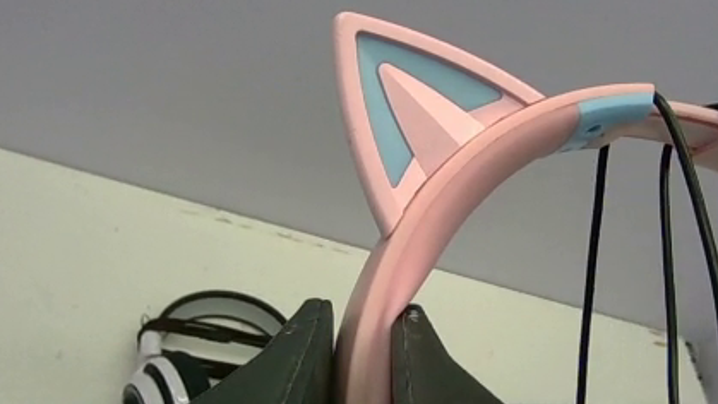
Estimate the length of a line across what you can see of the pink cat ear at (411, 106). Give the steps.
Actual size ≈ 4.0 cm
Endpoints: (336, 22), (452, 153)
Size in the image = √((452 − 336)² + (153 − 22)²) = 175 px
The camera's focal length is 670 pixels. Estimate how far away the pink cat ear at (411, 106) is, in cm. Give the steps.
Distance from the camera = focal length × actual size / size in the image = 670 × 4.0 / 175 = 15.3 cm
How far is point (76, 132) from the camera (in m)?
0.727
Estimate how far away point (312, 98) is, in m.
0.700
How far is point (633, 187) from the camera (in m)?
0.781
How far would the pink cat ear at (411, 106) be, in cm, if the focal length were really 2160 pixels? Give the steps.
Distance from the camera = focal length × actual size / size in the image = 2160 × 4.0 / 175 = 49.4 cm
